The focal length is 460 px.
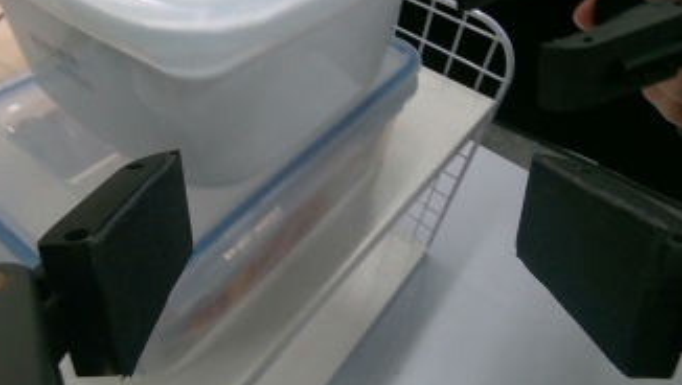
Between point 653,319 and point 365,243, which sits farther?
point 365,243

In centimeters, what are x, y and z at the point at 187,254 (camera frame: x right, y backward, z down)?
(-3.6, -10.4, 1.4)

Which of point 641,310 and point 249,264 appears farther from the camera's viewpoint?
point 249,264

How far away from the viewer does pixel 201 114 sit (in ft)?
0.444

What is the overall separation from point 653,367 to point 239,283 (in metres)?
0.141

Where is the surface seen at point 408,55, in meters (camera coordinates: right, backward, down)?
(0.034, -0.230, -0.069)

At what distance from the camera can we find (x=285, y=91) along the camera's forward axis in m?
0.152

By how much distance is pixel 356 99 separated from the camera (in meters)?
0.196

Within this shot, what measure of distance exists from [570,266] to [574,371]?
0.398 metres

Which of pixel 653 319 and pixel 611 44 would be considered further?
pixel 611 44

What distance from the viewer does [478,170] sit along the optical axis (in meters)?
0.573

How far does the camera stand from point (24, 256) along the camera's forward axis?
13.0 centimetres

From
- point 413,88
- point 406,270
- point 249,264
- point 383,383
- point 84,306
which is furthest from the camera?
point 406,270

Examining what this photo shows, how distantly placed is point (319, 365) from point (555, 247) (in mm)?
316

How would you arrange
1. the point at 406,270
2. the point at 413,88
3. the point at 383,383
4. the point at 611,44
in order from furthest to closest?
the point at 406,270
the point at 383,383
the point at 413,88
the point at 611,44

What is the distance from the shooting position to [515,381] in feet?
1.327

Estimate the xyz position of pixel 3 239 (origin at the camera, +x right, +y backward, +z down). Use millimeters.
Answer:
(-102, -133, 14)

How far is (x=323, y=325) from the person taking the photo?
15.61 inches

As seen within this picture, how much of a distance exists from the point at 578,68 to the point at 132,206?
129mm

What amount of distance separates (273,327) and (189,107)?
4.13 inches

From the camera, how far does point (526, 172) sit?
1.917 ft

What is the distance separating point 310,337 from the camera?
387mm

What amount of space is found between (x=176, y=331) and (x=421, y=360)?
295mm
